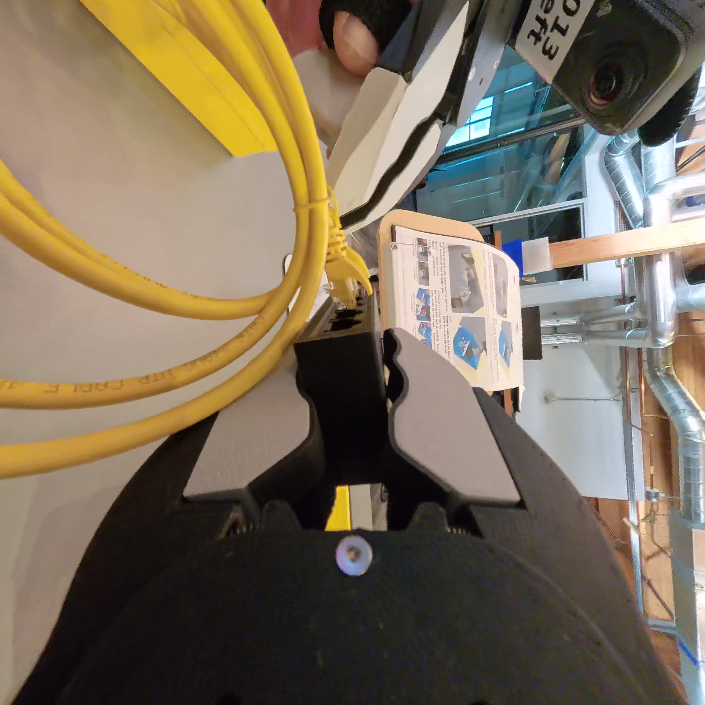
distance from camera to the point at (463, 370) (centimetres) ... 52.8
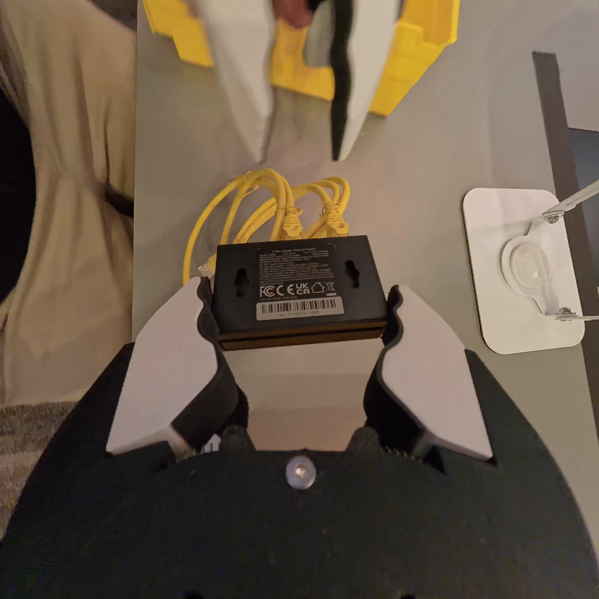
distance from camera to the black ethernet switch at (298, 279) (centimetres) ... 12.5
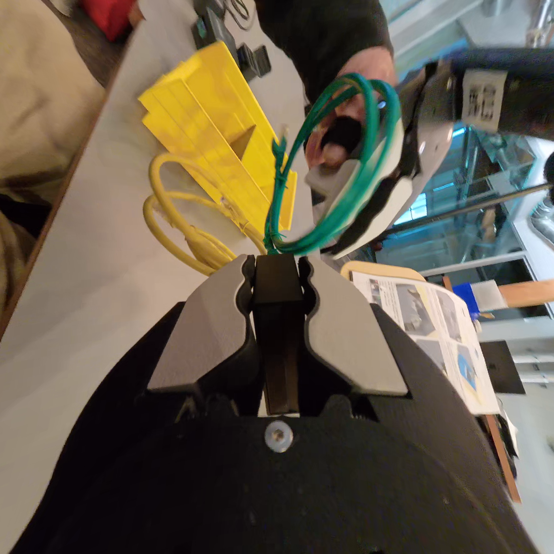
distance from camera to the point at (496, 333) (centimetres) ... 318.5
